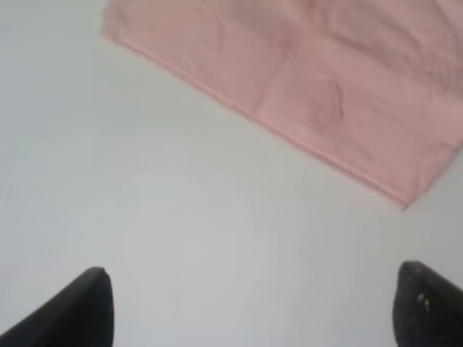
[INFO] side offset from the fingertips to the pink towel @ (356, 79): right: 7 centimeters
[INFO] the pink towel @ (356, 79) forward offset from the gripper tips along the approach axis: 17 centimeters
